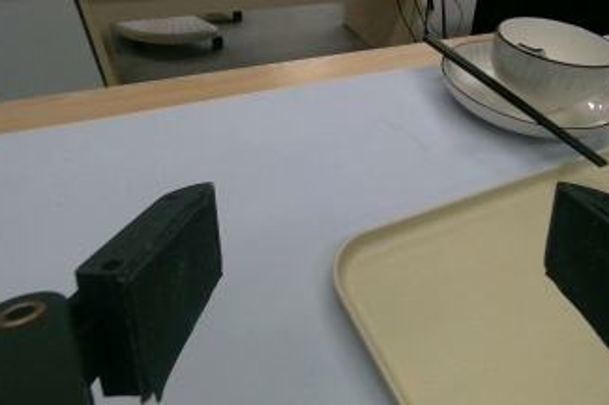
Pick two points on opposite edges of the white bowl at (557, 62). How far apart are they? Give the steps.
Physical span ≈ 10.3 cm
Edge pixels: (494, 41), (603, 86)
Apparent span = sqrt((603 - 494)^2 + (86 - 41)^2) = 118 px
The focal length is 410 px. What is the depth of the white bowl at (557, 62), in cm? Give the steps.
Depth = focal length * physical span / apparent span = 410 * 10.3 / 118 = 35.8 cm
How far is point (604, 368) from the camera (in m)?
0.214
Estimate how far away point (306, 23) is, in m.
2.089
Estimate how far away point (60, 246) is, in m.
0.248
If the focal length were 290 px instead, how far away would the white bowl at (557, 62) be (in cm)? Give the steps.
Depth = focal length * physical span / apparent span = 290 * 10.3 / 118 = 25.3 cm
